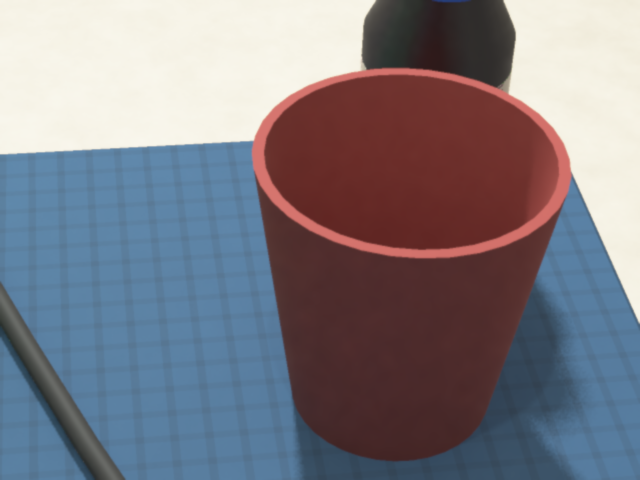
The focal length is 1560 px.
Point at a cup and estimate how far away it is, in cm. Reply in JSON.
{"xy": [399, 312], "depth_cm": 37.4}
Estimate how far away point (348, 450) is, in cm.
42.1
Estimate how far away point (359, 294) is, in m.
0.37
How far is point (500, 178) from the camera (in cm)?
42.0
